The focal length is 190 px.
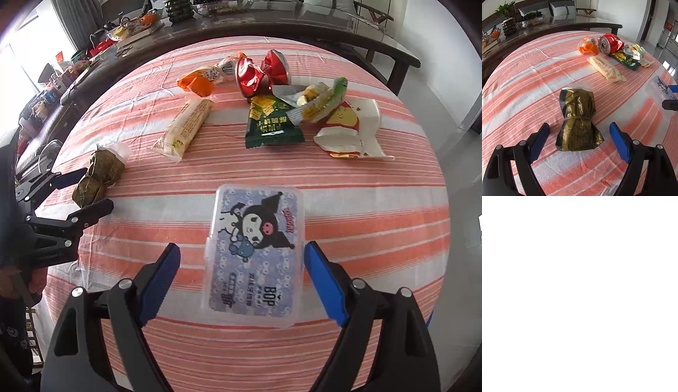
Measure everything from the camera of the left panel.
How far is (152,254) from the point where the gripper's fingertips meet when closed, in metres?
0.077

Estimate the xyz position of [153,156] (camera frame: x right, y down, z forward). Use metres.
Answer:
(-0.095, -0.047, 0.184)

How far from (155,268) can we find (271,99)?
0.612 feet

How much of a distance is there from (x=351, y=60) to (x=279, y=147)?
0.881 m

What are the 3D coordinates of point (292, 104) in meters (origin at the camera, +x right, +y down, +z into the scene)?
(0.052, -0.095, 0.163)

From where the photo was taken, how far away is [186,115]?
6.63 inches

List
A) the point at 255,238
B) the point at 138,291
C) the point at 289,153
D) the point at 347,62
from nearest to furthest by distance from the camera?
the point at 138,291 < the point at 255,238 < the point at 289,153 < the point at 347,62

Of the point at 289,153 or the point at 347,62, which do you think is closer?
the point at 289,153

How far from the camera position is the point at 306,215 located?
14.3 cm

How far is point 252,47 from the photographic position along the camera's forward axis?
0.281 metres

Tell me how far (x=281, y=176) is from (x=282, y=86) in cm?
9.9

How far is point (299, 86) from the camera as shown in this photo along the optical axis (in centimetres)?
17.3

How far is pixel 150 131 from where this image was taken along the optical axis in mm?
202

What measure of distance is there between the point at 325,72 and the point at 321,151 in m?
0.182

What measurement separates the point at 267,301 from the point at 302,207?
6.0cm

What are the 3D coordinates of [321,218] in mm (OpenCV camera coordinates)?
(65, 15, 140)

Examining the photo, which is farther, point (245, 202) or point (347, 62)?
point (347, 62)

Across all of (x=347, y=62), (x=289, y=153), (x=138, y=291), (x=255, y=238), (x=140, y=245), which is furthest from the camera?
(x=347, y=62)

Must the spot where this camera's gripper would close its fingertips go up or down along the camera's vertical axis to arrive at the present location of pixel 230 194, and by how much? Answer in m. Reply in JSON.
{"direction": "up", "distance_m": 0.040}

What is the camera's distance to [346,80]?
14.0cm

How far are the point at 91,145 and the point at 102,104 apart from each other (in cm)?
13.5

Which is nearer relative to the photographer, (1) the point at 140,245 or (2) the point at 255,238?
(2) the point at 255,238

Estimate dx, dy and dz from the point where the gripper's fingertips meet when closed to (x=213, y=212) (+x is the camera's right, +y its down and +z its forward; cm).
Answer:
(-2.4, -2.6, 2.2)

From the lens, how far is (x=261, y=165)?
165 millimetres

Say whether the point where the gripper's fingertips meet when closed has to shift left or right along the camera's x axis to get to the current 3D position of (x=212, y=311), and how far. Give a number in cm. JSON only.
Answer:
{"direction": "left", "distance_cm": 1.8}

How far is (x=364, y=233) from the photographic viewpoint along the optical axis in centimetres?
13.1

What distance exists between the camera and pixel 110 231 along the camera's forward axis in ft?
0.500
